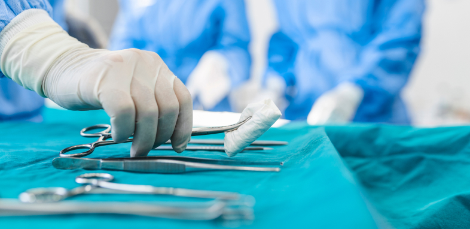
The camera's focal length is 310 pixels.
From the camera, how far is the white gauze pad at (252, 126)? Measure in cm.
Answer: approx. 30.8 centimeters
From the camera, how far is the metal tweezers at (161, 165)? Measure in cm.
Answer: approx. 27.3 centimeters
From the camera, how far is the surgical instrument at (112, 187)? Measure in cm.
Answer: approx. 22.8 centimeters
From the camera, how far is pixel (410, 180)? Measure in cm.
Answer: approx. 40.1 centimeters
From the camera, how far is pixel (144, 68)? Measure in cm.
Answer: approx. 33.9 centimeters
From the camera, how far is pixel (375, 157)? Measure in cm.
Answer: approx. 44.6 centimeters
